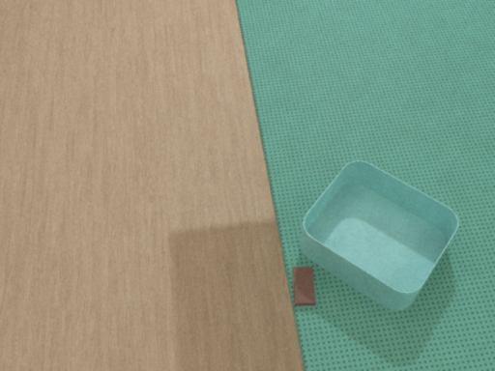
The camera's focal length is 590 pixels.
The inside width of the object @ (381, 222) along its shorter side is 198 mm.
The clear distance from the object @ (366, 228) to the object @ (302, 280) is 15 mm.
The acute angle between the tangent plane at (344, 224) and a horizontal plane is 0 deg.
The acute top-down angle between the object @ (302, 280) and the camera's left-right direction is 90 deg.
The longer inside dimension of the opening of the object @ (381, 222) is 229 mm.
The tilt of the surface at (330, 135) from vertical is 90 deg.
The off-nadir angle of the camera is 34 deg.
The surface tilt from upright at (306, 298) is 88 deg.
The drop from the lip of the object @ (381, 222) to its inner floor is 74 mm.
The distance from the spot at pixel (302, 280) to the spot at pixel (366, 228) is 173 mm.
